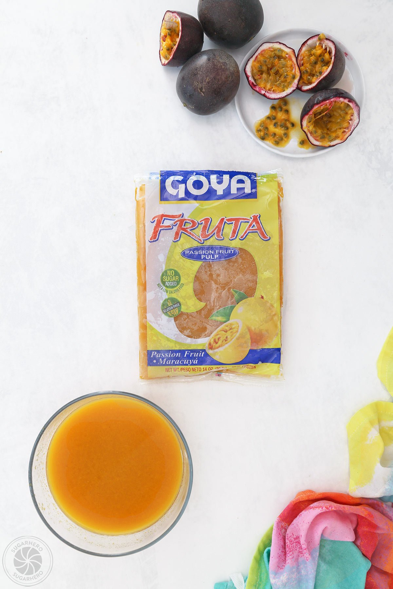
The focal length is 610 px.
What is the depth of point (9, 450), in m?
0.623
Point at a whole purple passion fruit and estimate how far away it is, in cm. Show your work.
Position in the image: (208, 81)
Endpoints: (187, 107), (230, 55)
Apparent span = sqrt((230 - 187)^2 + (107 - 55)^2) = 67 px
Real span: about 6.5 cm
Distance = focal length * real span / apparent span = 610 * 6.5 / 67 = 59.2 cm
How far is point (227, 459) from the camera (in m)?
0.630
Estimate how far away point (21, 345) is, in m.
0.627
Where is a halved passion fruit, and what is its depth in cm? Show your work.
Position in the image: (330, 117)
Endpoints: (308, 138), (352, 96)
Apparent span = sqrt((352 - 308)^2 + (138 - 96)^2) = 61 px
Real span: about 6.1 cm
Distance = focal length * real span / apparent span = 610 * 6.1 / 61 = 61.0 cm
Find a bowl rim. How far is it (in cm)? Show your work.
Position in the image: (164, 415)
Endpoints: (88, 553), (132, 393)
Apparent span = sqrt((132 - 88)^2 + (553 - 393)^2) = 166 px
Real span: about 15.6 cm
Distance = focal length * real span / apparent span = 610 * 15.6 / 166 = 57.3 cm
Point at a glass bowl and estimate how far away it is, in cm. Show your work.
Position in the image: (75, 529)
Endpoints: (30, 457), (173, 526)
Apparent span = sqrt((173 - 30)^2 + (526 - 457)^2) = 159 px
Real span: about 15.0 cm
Distance = focal length * real span / apparent span = 610 * 15.0 / 159 = 57.5 cm
